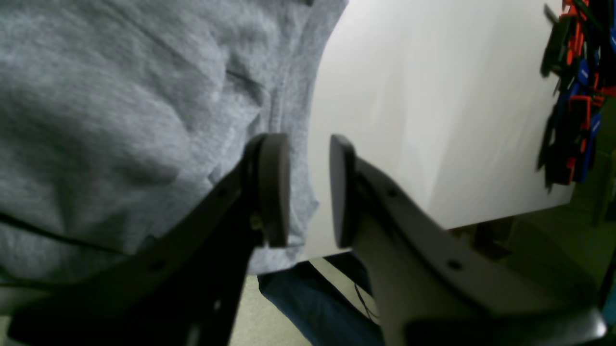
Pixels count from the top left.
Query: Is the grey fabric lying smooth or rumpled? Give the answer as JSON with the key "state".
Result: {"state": "rumpled"}
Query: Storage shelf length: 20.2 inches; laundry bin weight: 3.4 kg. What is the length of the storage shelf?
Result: 20.2 inches
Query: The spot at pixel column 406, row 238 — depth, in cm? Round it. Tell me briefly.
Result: In camera coordinates, the spot at pixel column 406, row 238 has a depth of 6 cm.
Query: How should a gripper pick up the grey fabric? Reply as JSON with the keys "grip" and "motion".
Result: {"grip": "pinch a raised fold or a loose edge", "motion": "lift slowly so it doesn't snag or drag"}
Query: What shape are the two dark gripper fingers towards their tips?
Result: They are narrow and taper towards blunt tips.
